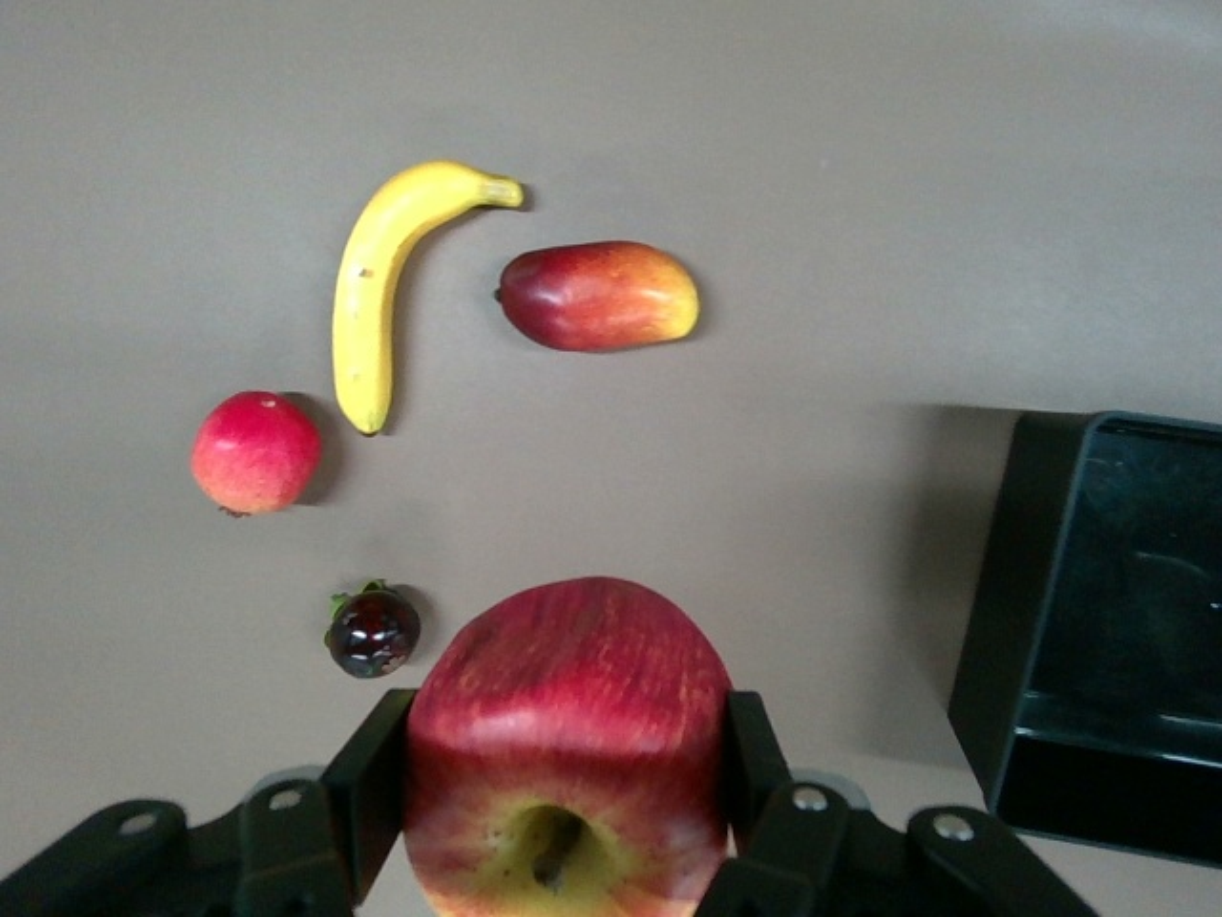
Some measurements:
Estimate where the banana is relative to the camera in 3D, returning x, y, z in cm with axes x right, y up, z backward.
=> (-11.7, 16.7, -45.4)
